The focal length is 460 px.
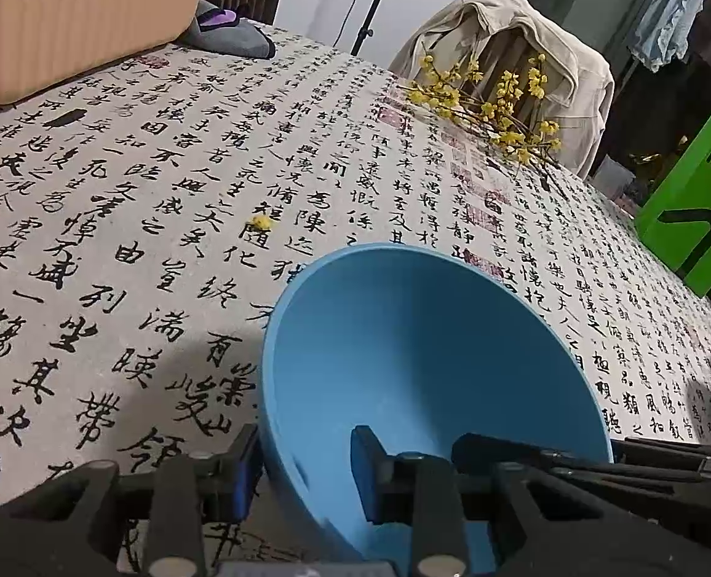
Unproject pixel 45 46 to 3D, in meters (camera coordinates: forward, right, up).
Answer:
(0.268, -0.238, 0.202)

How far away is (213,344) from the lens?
215 millimetres

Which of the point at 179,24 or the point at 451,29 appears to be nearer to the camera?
the point at 179,24

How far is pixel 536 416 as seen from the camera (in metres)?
0.195

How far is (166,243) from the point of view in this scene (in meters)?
0.248

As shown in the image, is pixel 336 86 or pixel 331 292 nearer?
pixel 331 292

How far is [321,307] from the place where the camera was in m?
0.182

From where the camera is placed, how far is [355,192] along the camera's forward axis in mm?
371

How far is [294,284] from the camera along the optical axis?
0.507 ft

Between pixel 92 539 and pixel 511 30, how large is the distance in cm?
144.4

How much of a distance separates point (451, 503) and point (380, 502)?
0.077 feet

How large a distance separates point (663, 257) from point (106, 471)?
0.856 m

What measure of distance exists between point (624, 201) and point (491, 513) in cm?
424.6

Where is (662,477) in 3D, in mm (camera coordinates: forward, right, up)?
(113, 99, -57)

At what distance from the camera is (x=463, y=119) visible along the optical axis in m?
0.646

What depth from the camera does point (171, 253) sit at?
24.5cm

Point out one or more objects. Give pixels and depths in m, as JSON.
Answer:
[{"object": "large blue bowl", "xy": [425, 356], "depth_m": 0.217}]

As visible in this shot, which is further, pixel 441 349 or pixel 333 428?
pixel 441 349
